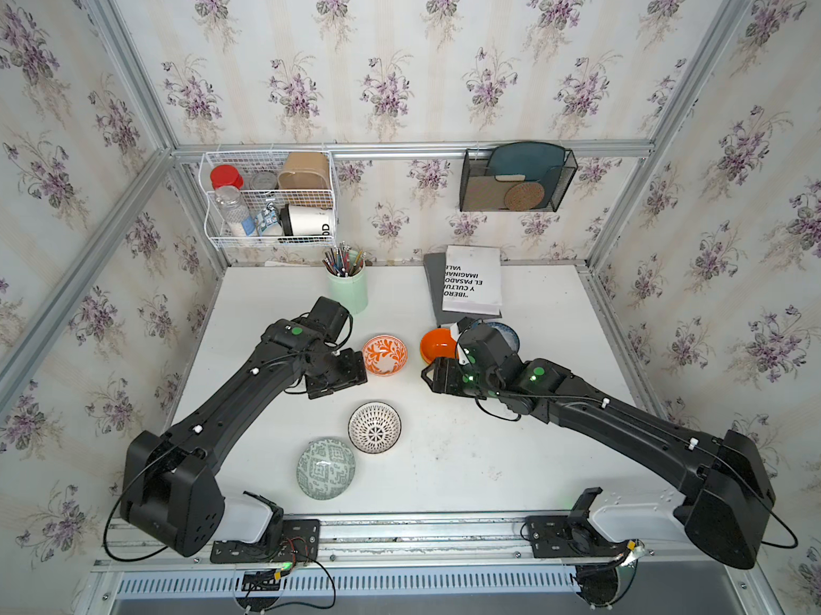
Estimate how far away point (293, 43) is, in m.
0.813
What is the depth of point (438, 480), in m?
0.827
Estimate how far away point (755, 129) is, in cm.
73.2
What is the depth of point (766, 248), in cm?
71.5
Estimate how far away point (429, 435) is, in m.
0.884
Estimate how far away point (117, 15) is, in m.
0.749
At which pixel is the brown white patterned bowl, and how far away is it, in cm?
(374, 427), 87.7 cm
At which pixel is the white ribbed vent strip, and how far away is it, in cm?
(211, 586), 70.3 cm
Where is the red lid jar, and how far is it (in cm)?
(222, 176), 93.0 cm
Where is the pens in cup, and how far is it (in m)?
(342, 260), 1.042 m
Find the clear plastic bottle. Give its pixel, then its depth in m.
(231, 206), 0.868 m
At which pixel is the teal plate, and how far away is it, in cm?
(541, 163), 97.2 cm
